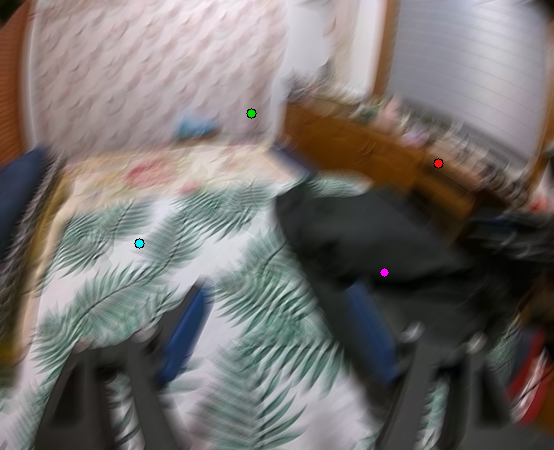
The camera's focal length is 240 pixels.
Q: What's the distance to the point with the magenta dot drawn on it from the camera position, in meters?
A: 0.23
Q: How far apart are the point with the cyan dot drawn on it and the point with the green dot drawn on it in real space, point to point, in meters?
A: 2.02
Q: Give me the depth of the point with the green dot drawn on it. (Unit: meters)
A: 1.98
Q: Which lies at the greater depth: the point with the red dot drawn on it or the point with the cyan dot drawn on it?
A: point with the red dot drawn on it
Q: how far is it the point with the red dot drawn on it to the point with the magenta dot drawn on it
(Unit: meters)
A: 1.19
